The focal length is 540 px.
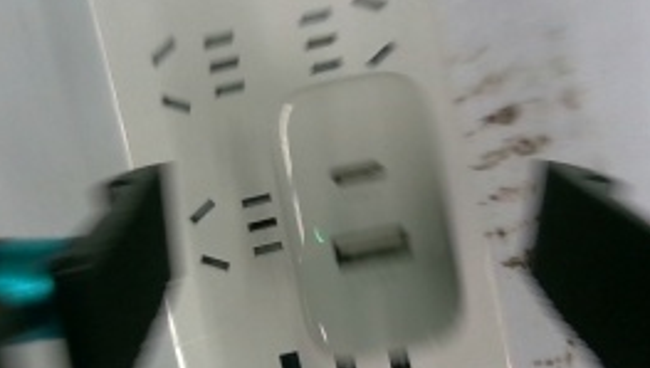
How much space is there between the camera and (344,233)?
14.5 centimetres

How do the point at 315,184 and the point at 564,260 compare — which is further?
the point at 315,184

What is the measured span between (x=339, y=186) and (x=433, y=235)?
0.094ft

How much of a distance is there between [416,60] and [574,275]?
0.075m

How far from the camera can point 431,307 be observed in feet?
0.475

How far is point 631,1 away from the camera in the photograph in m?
0.179

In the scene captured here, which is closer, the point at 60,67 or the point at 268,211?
the point at 268,211

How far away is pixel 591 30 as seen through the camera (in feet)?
0.585

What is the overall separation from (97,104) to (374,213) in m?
0.098

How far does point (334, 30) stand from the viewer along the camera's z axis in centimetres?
14.8

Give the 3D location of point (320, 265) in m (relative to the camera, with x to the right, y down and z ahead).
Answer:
(-0.002, 0.022, 0.145)

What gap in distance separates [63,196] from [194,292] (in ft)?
0.206

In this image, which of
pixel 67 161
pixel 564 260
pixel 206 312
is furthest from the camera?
pixel 67 161

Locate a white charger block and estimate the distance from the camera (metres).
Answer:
(371,211), 0.146 metres

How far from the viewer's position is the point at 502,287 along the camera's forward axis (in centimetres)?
17.3

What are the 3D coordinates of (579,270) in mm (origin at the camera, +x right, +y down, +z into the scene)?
(43, 15, 93)

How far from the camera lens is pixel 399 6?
5.87 inches

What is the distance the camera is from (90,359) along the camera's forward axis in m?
0.070
